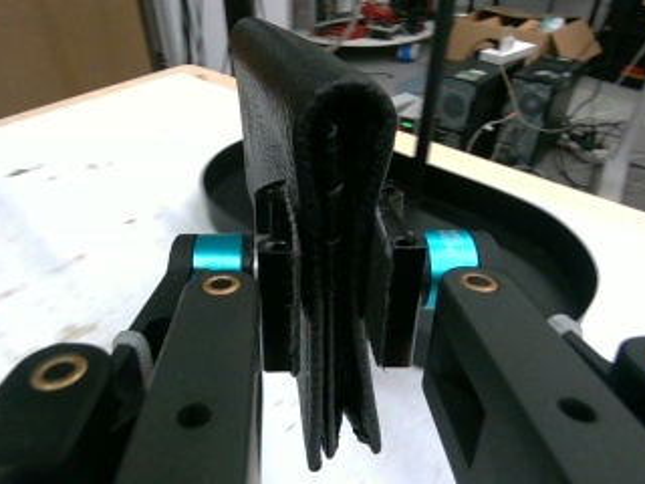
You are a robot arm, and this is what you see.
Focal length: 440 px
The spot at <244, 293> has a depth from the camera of 73 millimetres.
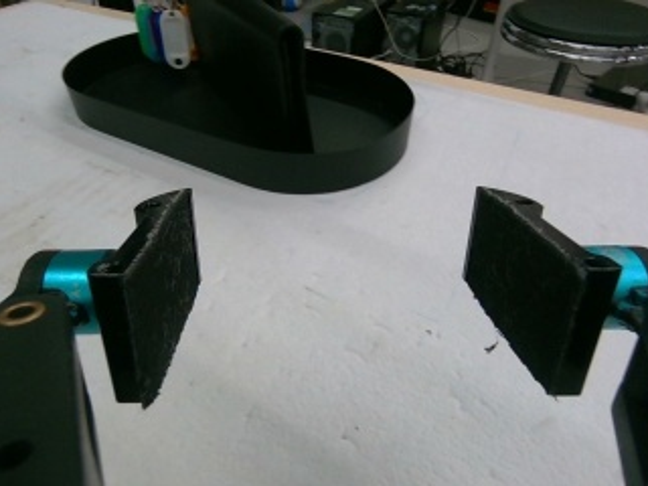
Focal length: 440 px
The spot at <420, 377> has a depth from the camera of 185 millimetres.
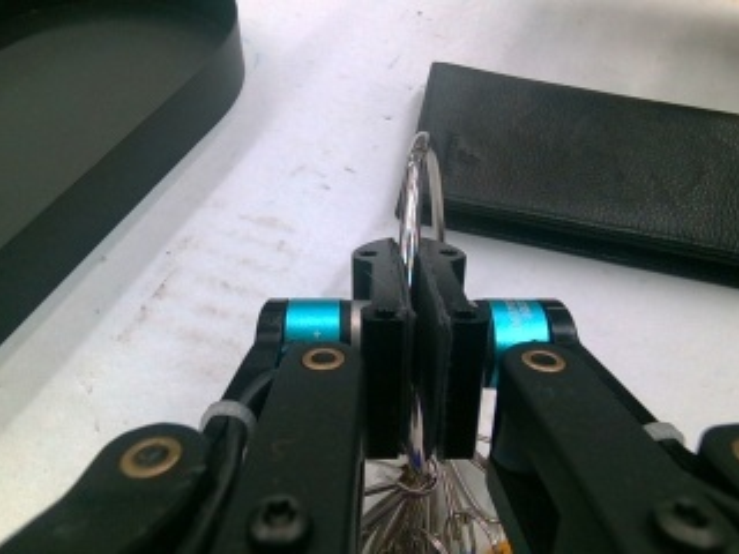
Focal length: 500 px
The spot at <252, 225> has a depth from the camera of 198 millimetres.
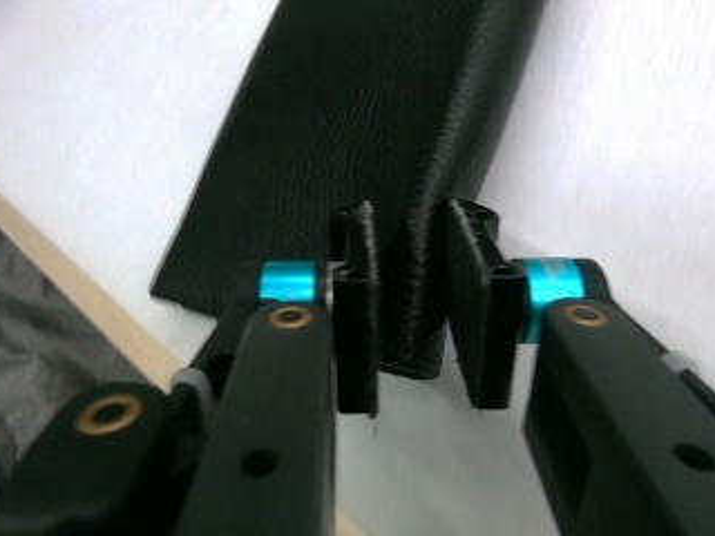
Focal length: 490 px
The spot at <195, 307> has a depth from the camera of 150 millimetres.
